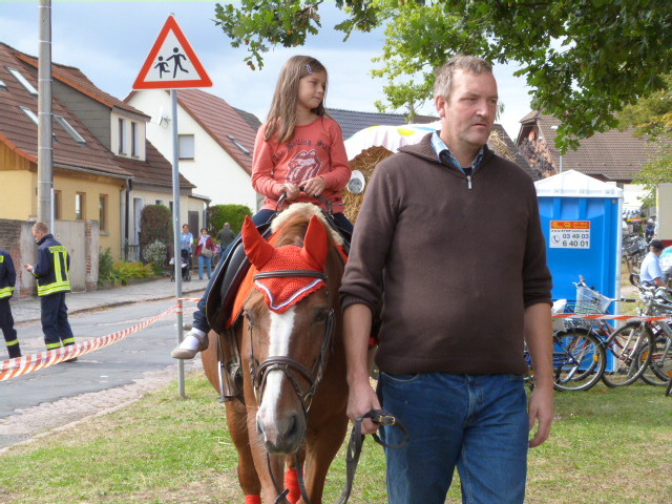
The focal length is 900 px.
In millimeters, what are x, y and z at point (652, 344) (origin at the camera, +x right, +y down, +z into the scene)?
(4289, 1259, 12234)

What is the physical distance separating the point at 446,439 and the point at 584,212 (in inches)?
367

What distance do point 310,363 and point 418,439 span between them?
1.63ft

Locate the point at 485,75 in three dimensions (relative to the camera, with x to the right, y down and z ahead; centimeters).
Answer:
(55, -65, 333)

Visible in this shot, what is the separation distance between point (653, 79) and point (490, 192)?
16.1 ft

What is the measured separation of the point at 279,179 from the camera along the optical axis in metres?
4.79

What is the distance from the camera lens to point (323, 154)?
188 inches

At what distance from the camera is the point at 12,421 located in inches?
358

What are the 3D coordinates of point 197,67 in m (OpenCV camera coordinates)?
(-1.37, -1.83, 8.95)

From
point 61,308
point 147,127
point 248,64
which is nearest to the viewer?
point 248,64

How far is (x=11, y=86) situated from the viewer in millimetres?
32000

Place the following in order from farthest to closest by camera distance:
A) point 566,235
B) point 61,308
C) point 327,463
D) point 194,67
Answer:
1. point 61,308
2. point 566,235
3. point 194,67
4. point 327,463

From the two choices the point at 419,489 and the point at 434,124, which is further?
the point at 434,124

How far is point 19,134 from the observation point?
29.3 m

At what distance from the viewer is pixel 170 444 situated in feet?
25.1

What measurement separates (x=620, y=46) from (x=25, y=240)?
66.2ft

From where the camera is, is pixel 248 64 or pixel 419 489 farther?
pixel 248 64

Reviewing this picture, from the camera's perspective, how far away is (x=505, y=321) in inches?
129

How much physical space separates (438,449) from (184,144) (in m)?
47.6

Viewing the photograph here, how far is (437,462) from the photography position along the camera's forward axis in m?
3.31

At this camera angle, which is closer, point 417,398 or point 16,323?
point 417,398

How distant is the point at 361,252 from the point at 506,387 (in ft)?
2.37

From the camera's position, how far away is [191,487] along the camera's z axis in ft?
20.7
